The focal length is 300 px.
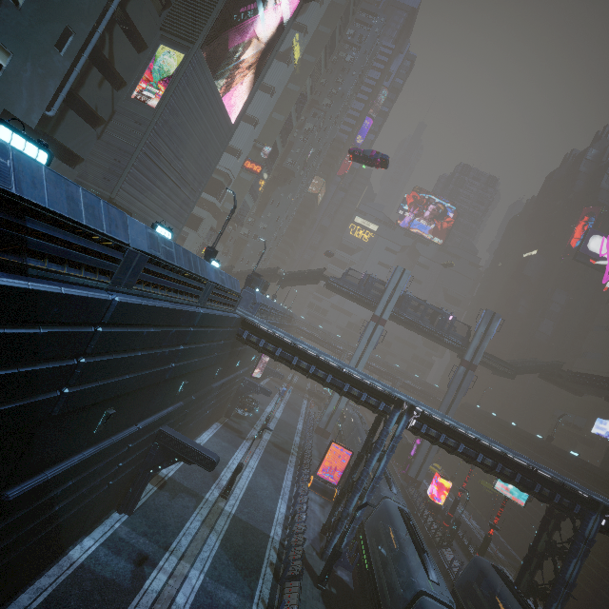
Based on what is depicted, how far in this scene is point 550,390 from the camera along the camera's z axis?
68062 millimetres

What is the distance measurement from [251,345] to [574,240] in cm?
9635

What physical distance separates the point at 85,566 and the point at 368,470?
15.7 m

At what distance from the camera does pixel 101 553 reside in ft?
45.8

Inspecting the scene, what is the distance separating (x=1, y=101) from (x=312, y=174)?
6838cm

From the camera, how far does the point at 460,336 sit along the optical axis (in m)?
44.8

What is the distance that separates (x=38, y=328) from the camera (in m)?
6.53

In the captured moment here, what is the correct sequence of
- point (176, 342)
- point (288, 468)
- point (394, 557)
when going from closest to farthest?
point (176, 342) → point (394, 557) → point (288, 468)

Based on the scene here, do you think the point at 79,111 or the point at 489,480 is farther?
the point at 489,480

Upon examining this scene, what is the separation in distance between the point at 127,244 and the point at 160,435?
40.3 ft

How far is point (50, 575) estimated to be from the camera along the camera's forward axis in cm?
1222

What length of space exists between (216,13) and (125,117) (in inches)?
383

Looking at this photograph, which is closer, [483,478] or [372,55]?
[483,478]

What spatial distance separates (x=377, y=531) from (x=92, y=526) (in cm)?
1826

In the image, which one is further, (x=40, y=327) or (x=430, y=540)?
(x=430, y=540)

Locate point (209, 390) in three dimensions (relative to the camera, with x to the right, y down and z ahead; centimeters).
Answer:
(-709, 645, 2280)

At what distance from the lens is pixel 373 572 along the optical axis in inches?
725

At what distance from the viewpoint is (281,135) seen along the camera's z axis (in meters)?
54.9

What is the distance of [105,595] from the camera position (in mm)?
12469

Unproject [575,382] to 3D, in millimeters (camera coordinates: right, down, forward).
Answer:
(37813, 10832, 42531)

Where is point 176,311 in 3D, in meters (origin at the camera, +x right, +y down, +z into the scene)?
(-5.01, 0.28, 11.92)

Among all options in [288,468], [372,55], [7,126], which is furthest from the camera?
[372,55]

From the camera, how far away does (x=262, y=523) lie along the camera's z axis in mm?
20891
